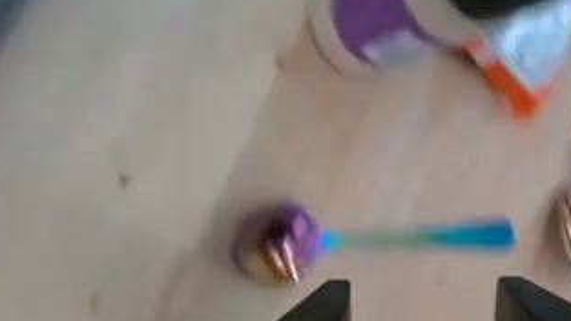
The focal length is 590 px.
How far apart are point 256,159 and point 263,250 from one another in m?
0.043

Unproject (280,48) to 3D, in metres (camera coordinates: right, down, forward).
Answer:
(-0.001, -0.050, 0.269)

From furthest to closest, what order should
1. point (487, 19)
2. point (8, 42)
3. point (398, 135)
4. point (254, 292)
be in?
point (398, 135), point (254, 292), point (8, 42), point (487, 19)

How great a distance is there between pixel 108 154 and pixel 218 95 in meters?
0.050

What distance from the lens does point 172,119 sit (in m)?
0.246

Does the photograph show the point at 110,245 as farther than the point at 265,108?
No

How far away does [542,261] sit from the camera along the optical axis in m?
0.335

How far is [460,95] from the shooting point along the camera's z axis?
0.314 metres

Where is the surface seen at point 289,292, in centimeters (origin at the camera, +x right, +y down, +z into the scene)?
(0.2, 5.9, 26.1)

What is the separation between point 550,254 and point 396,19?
20.1 centimetres

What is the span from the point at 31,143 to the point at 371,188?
0.146 metres

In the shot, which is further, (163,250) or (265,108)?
(265,108)

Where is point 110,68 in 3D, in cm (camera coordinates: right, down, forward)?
(-6.5, -3.5, 23.7)

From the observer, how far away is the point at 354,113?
0.283m

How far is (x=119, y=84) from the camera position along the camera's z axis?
238 mm

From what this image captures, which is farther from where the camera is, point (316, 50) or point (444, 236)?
point (444, 236)

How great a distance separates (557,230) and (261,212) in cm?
19.5

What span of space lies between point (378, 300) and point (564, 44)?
0.175 m

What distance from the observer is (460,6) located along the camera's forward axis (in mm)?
193

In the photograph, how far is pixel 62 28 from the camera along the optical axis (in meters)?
0.231

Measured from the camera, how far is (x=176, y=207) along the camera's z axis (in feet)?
0.799

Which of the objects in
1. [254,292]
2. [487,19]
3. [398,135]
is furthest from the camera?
[398,135]

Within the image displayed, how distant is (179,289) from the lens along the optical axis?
0.242 m
